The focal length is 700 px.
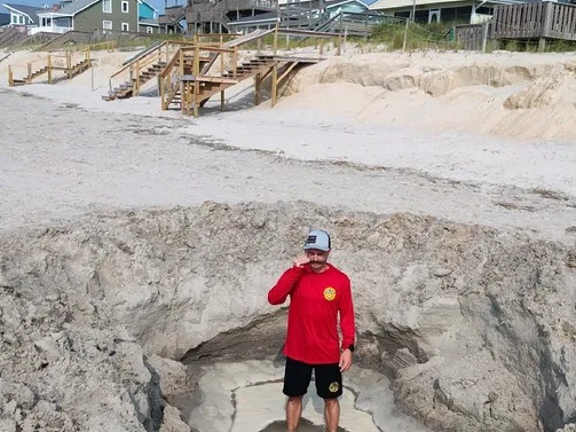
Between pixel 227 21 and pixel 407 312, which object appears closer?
pixel 407 312

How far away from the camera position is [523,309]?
234 inches

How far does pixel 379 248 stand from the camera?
741 centimetres

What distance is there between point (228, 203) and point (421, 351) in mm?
3471

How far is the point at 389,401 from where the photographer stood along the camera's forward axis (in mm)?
6470

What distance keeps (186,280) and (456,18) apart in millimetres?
31416

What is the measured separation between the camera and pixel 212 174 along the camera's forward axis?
11.5 m

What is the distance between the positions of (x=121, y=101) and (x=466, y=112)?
1406 cm

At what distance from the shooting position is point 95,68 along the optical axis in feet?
128

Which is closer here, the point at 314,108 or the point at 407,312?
the point at 407,312

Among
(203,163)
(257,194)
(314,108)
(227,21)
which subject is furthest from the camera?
(227,21)

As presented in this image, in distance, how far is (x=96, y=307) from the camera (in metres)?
6.08

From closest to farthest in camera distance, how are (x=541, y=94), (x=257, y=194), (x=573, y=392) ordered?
(x=573, y=392), (x=257, y=194), (x=541, y=94)

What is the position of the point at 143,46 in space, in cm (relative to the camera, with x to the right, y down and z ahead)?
(-816, -964, 4095)

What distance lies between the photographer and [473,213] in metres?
8.80

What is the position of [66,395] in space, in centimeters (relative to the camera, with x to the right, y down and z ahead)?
(-143, 117, 463)

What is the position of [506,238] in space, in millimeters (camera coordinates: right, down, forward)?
(2330, 243, 7316)

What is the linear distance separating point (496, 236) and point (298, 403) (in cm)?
303

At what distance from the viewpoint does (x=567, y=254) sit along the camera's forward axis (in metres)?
6.41

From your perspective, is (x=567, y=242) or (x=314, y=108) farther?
(x=314, y=108)

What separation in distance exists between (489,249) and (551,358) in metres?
1.84

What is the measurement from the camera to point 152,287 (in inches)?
266

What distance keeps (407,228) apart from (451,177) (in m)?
4.25
